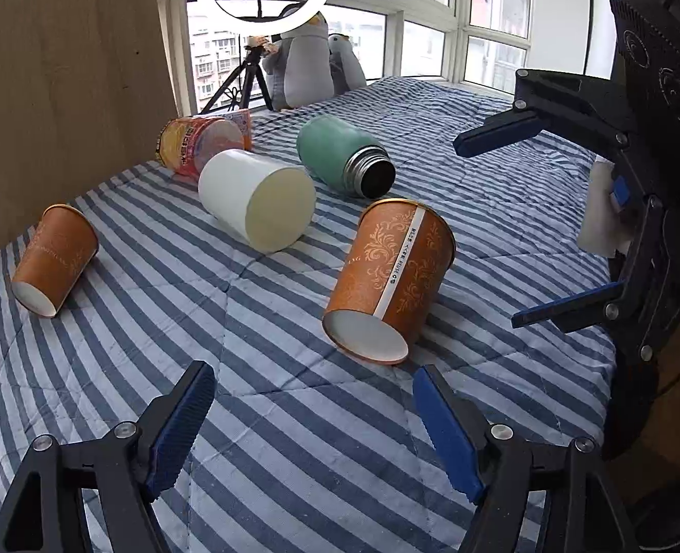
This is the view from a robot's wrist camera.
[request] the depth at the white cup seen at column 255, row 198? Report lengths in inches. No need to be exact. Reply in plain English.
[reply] The depth is 9 in.
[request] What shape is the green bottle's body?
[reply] Roughly cylindrical
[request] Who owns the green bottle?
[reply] I can't tell from the photo who owns it.
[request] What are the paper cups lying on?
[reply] A striped quilted cloth
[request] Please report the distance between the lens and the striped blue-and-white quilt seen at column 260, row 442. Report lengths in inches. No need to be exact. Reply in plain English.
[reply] Close to 6 in.
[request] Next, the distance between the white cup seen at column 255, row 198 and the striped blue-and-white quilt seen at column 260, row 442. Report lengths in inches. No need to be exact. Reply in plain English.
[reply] The distance is about 6 in.
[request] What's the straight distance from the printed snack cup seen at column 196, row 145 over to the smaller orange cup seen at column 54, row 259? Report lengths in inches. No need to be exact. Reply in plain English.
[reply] Approximately 8 in.
